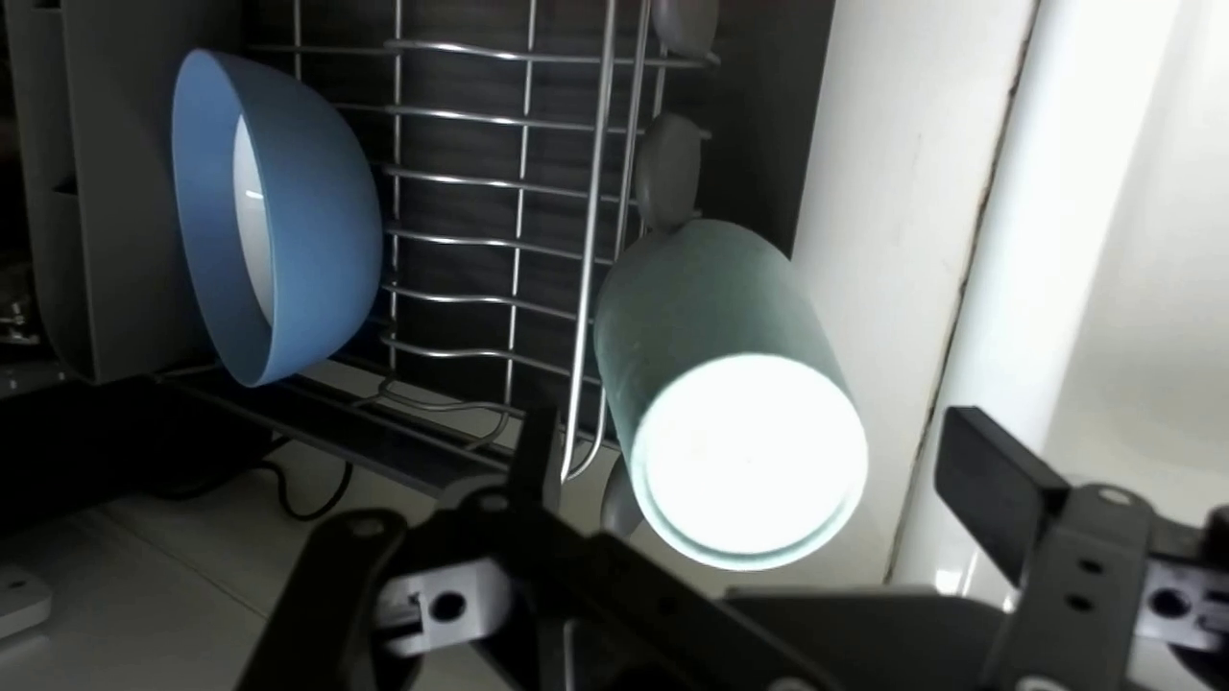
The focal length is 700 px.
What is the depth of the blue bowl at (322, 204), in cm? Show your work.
Actual span ≈ 15.7 cm
Edge pixels: (248, 61), (309, 365)
Span in the image = sqrt((309 - 248)^2 + (365 - 61)^2) = 310 px
Distance from the camera = focal length * actual span / span in the image = 700 * 15.7 / 310 = 35.5 cm
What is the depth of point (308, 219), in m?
0.35
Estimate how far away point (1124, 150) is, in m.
0.27
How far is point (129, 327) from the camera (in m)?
0.43
